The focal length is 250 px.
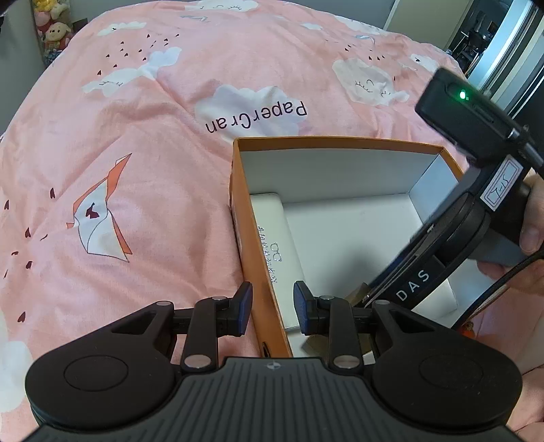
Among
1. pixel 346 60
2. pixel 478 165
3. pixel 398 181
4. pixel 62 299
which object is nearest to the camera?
pixel 478 165

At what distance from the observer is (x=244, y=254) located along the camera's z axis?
0.23m

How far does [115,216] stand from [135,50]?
50.9 cm

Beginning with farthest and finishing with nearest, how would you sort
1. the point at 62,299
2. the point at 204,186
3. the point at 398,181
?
1. the point at 398,181
2. the point at 204,186
3. the point at 62,299

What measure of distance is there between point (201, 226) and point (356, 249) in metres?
0.20

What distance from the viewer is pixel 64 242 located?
0.19 m

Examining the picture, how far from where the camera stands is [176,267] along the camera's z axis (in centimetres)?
22.1

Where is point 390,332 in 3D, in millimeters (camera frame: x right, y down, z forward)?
(38, 34, 71)

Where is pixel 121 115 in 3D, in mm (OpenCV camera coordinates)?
(-208, -154, 280)

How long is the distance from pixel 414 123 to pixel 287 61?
0.28 m

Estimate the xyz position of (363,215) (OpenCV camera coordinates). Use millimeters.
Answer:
(131, -17, 349)

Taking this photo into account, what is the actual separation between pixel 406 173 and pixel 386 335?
0.32 m

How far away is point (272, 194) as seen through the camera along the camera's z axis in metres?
0.30

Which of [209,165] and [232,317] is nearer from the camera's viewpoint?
[232,317]

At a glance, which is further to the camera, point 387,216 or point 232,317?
point 387,216

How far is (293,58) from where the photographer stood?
36.9cm

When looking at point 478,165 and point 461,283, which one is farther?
point 461,283

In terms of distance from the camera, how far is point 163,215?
0.23 m

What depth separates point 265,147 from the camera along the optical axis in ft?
0.79

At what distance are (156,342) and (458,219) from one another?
136 mm

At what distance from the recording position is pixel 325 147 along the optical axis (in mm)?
256

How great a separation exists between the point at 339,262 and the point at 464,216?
21.4 centimetres

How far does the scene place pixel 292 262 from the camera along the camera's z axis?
0.879ft
